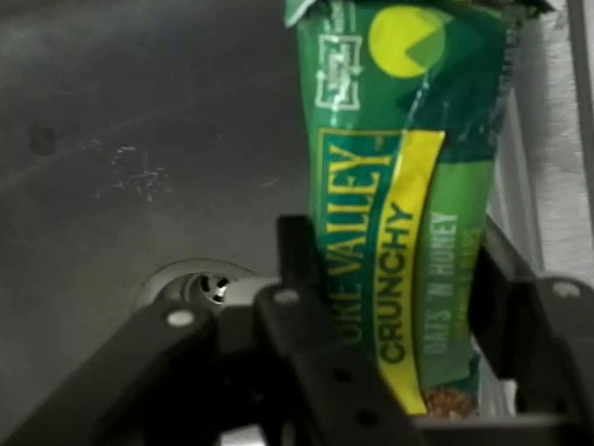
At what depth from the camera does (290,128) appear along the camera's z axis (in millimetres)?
423

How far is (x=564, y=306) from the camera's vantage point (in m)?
0.12

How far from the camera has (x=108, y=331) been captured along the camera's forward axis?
515 mm

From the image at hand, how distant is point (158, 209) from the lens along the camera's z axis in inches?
18.06

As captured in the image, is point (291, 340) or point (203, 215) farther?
point (203, 215)

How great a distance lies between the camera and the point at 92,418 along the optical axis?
0.314 feet

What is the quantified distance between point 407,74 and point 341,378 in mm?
61

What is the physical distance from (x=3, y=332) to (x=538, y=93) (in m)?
0.40

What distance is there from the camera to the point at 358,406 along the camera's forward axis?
9.2 cm

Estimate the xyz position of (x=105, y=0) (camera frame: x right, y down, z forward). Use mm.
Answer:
(-107, -124, 387)

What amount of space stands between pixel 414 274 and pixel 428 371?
23 millimetres

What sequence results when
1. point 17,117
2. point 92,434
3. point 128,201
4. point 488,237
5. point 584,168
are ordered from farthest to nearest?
point 128,201, point 17,117, point 584,168, point 488,237, point 92,434

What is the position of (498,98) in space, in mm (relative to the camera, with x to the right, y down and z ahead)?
(38, -23, 136)

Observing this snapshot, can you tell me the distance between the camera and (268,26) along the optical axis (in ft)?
1.28

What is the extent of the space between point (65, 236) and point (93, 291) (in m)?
0.05

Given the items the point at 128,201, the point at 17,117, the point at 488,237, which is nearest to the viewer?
the point at 488,237

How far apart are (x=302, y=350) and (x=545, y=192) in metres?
0.21

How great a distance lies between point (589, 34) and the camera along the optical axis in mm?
263

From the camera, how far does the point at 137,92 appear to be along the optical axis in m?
0.41

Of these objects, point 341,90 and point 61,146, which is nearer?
point 341,90

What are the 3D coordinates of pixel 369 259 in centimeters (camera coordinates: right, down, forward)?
(1.4, 0.7, 14.7)

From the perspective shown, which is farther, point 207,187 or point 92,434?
point 207,187

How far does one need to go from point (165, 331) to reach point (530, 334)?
0.06 meters
